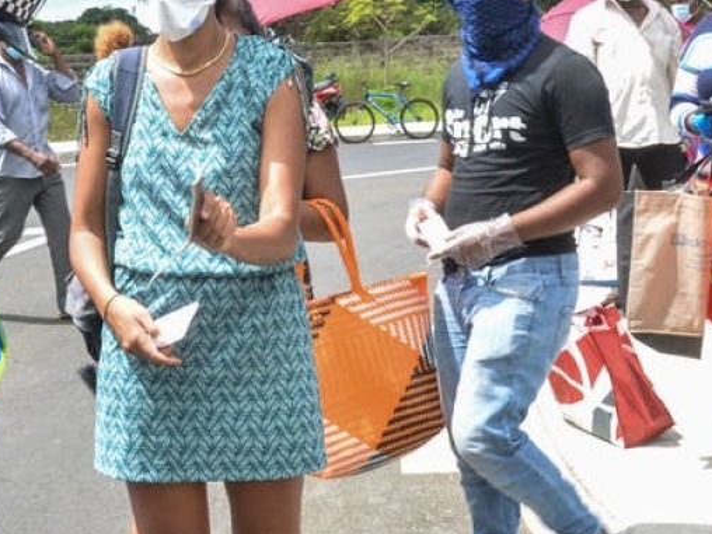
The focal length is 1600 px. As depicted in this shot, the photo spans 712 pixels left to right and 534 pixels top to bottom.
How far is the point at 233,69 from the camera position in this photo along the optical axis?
11.7ft

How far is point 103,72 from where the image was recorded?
3730 mm

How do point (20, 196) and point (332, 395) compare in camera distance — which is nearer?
point (332, 395)

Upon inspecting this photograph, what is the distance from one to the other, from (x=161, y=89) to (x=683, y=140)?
5.41 meters

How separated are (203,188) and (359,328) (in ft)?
4.04

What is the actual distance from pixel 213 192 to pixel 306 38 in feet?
163

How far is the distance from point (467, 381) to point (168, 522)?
1.21 m

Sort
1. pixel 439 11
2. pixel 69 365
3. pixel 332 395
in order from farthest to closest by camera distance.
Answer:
pixel 439 11, pixel 69 365, pixel 332 395

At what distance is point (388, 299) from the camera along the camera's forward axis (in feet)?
14.5

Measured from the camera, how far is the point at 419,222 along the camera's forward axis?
15.5ft

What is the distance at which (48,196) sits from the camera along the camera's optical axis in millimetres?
10017

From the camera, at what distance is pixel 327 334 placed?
429 centimetres

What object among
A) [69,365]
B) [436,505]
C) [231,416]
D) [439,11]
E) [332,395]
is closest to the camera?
[231,416]

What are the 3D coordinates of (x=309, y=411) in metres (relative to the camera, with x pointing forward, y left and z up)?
(3.63, 0.11, -0.33)

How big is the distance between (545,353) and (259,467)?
4.19 feet

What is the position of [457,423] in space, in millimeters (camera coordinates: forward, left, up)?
(4473, -284, -439)

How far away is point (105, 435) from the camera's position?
3.61 metres

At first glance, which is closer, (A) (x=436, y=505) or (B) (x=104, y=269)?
(B) (x=104, y=269)

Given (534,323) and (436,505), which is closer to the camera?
(534,323)

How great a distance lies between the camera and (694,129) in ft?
20.9

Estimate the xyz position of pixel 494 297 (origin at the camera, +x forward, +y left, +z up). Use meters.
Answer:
(4.48, -0.39, -0.09)

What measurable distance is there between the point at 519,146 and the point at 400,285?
1.68 feet

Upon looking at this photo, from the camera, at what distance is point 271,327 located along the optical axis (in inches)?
141
